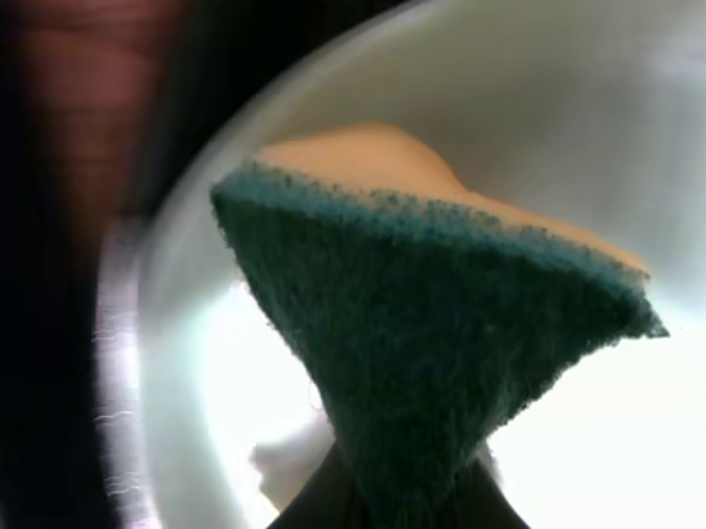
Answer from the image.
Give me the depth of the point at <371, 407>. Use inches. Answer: 2.6
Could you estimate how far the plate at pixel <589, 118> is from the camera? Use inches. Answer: 3.3
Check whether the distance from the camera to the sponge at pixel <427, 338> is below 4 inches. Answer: yes
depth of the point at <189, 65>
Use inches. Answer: 3.7
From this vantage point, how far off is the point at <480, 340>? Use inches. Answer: 2.5
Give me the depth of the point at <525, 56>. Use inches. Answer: 3.2
